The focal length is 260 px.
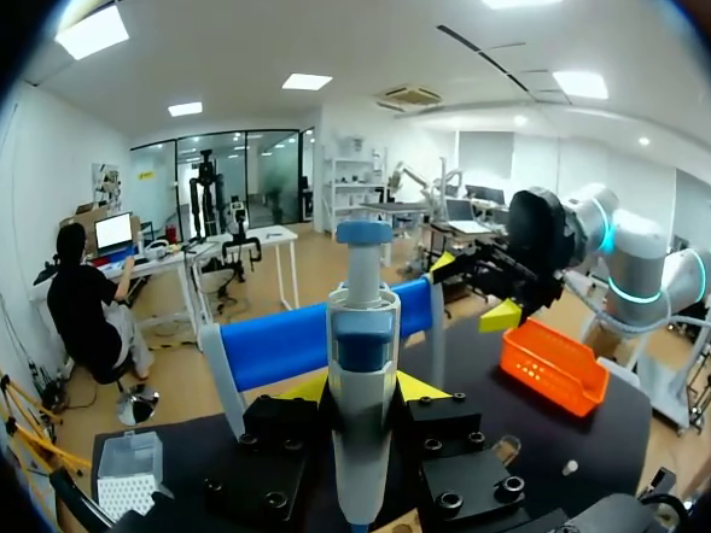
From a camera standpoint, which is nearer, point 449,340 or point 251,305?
point 449,340

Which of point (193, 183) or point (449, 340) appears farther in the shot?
point (193, 183)

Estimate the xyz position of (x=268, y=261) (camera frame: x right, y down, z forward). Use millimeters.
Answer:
(-1207, -82, 3429)

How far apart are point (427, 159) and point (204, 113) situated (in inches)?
198.33

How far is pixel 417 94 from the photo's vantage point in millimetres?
3313

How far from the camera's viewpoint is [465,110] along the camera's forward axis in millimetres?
3510

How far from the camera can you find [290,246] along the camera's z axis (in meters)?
1.79

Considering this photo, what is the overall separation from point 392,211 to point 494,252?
2864 millimetres

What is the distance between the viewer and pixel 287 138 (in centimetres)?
522.8

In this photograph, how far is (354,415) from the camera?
8.6cm

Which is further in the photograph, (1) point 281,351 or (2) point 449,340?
(2) point 449,340

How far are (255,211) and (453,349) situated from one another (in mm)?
5575

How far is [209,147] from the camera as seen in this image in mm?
4405

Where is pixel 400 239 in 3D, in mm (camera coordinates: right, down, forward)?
(811, -496, 4604)

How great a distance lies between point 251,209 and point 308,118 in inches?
92.58

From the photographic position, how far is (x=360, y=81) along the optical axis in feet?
9.83

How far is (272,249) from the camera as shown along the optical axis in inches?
156.21

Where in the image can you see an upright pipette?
(360, 400)
